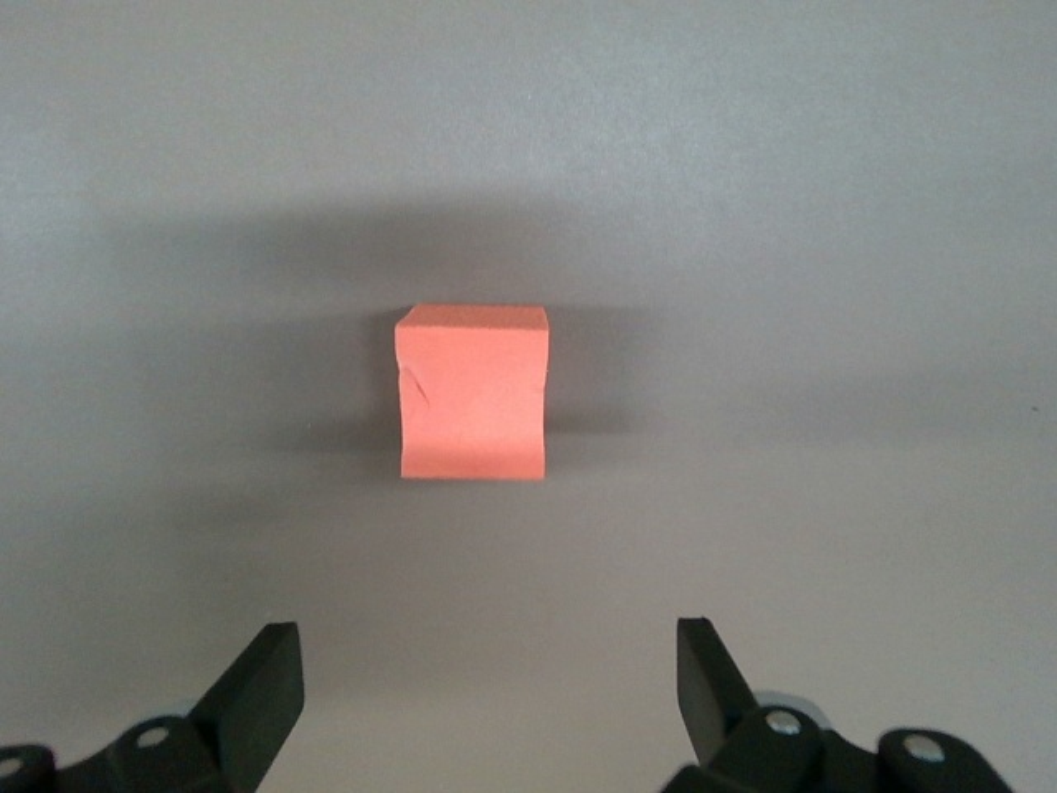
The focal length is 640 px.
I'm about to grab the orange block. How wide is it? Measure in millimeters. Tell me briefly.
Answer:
Around 60 millimeters, I'd say.
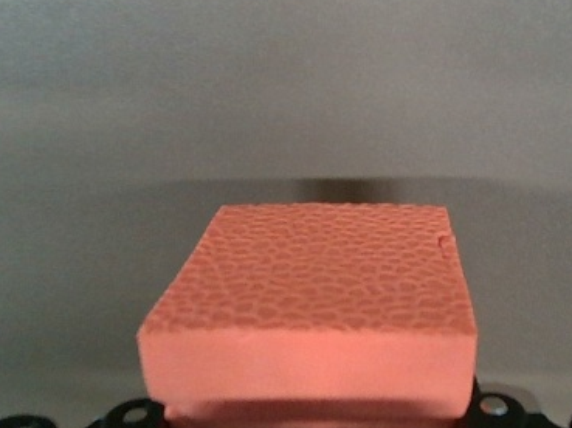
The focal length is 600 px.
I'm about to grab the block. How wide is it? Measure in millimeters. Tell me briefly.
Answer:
Around 61 millimeters, I'd say.
